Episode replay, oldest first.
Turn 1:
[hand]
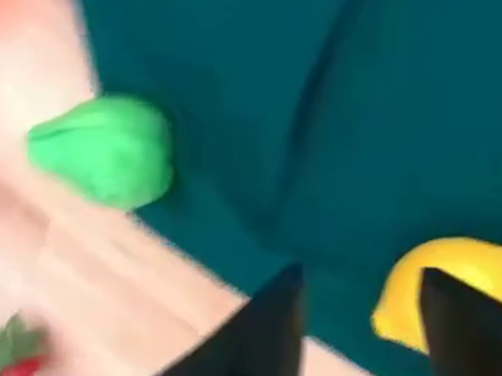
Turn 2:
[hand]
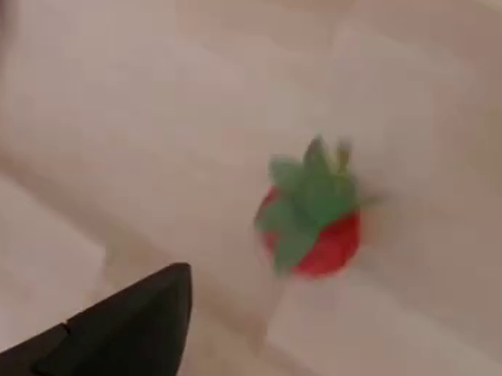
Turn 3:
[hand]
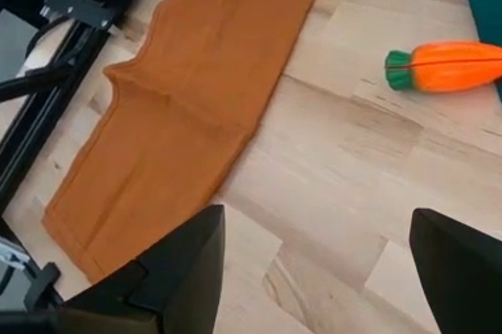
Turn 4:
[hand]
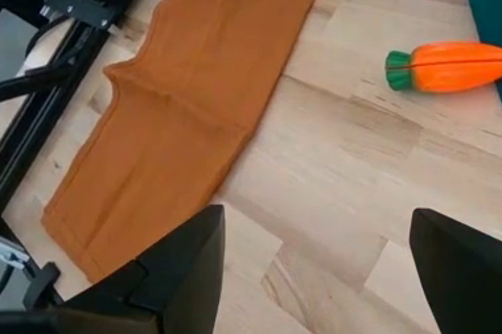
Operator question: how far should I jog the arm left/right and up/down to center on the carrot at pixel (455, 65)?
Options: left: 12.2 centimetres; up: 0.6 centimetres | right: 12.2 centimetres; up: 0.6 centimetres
right: 12.2 centimetres; up: 0.6 centimetres
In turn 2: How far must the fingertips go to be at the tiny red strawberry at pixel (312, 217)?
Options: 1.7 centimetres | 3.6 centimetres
3.6 centimetres
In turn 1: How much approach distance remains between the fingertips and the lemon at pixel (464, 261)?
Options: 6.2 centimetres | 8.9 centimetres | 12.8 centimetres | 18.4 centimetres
6.2 centimetres
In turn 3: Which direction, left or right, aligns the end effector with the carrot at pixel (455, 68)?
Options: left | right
right
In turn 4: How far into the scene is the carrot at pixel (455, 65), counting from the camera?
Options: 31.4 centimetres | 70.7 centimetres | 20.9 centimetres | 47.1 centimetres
31.4 centimetres
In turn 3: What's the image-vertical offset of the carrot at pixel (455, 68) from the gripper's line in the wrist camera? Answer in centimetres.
up: 0.4 centimetres
